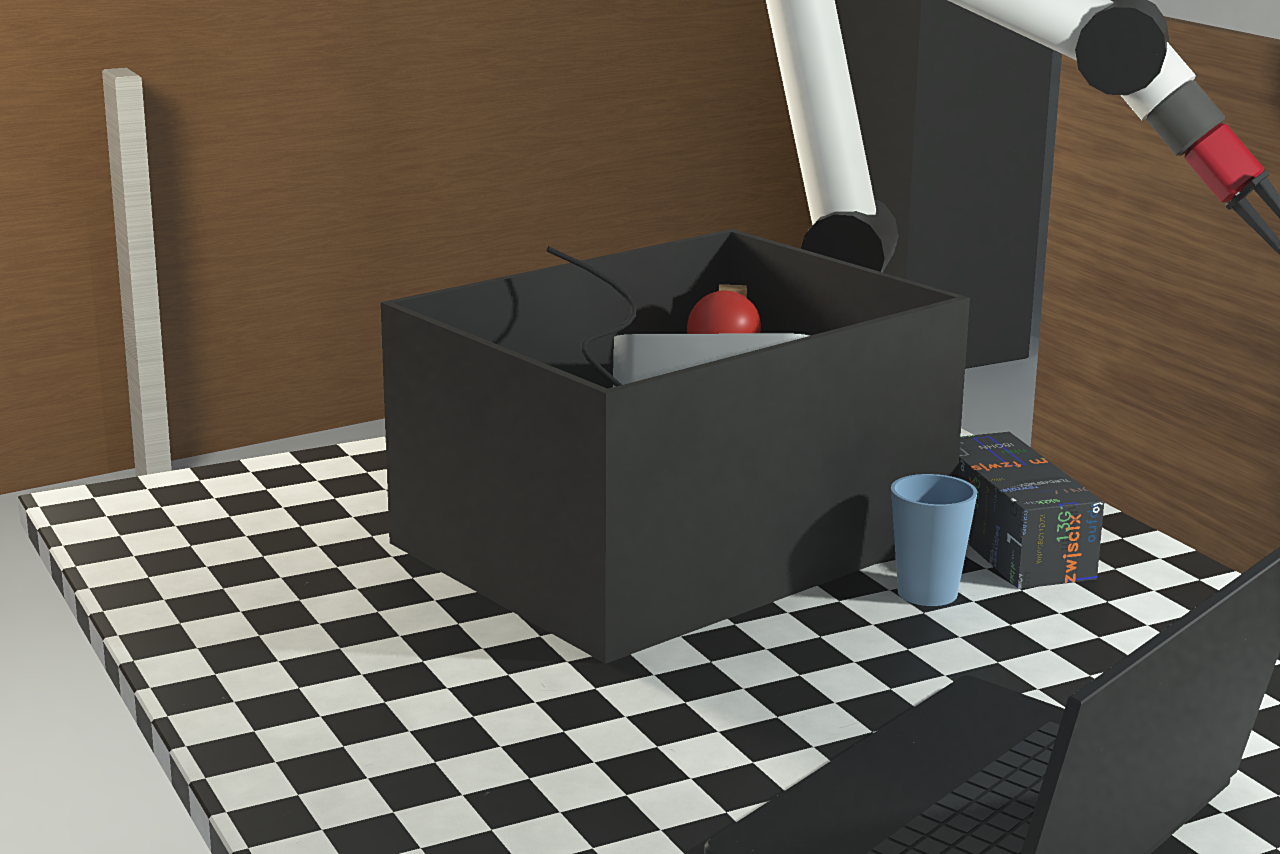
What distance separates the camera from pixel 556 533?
1554 millimetres

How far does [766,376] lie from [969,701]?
29.9 cm

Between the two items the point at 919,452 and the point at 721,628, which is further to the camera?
the point at 919,452

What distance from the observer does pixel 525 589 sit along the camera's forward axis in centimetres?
160.5

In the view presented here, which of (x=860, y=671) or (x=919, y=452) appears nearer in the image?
(x=860, y=671)

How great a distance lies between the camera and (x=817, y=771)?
1.365 m

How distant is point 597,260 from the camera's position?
5.952ft

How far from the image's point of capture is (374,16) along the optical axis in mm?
4218

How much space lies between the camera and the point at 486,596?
1652 mm

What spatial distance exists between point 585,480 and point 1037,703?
0.371 metres

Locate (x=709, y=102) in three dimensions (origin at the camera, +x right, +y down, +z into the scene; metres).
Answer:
(0.165, -0.771, 4.761)

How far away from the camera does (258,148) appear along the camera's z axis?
4.160 m

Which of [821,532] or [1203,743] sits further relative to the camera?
[821,532]

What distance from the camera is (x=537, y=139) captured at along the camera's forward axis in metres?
4.527

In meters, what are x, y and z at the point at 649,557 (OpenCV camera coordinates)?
(0.007, 0.100, 1.541)

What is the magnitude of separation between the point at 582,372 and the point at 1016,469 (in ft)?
1.319

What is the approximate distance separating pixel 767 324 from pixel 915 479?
29.7 cm

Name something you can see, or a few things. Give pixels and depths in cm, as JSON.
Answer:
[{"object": "cup", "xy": [931, 535], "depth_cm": 161.5}]
